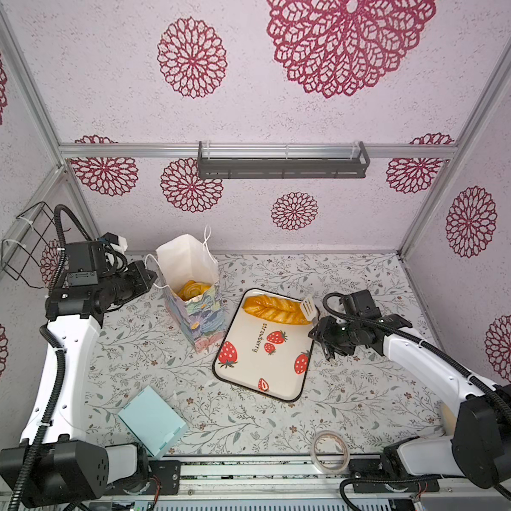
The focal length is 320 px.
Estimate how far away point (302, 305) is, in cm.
96.3
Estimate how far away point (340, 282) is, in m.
1.155
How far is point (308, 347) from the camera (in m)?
0.970
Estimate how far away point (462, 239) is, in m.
0.974
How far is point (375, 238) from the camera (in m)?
1.251
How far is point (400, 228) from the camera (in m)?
1.201
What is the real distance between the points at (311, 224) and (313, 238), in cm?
7.4
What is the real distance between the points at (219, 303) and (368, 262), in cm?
66.4
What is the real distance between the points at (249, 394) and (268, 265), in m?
0.504
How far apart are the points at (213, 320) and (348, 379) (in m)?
0.430
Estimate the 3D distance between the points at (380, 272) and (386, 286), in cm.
6.8
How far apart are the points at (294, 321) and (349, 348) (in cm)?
23.9
